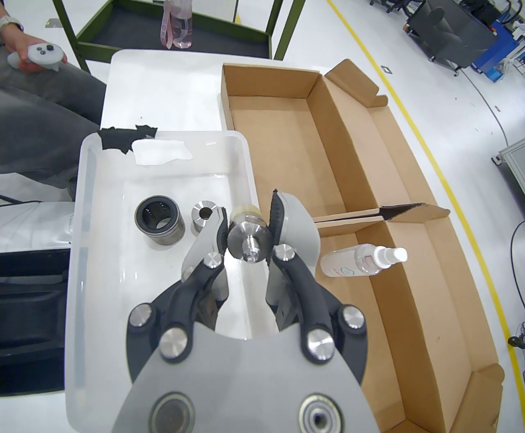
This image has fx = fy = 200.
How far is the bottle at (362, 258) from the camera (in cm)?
25.8
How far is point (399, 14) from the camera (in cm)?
290.1
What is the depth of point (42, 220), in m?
0.460
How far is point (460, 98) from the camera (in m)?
2.258
